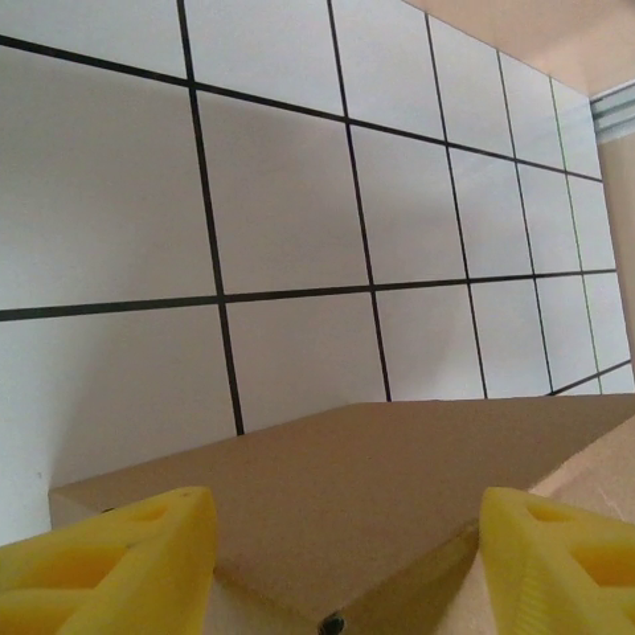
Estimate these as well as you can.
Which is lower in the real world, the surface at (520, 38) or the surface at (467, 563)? surface at (520, 38)
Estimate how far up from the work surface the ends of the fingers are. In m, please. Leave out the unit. 0.136
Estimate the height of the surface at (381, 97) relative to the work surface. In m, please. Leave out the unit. 0.000
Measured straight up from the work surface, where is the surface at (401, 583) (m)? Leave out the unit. 0.152
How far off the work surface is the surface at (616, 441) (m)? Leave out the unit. 0.152
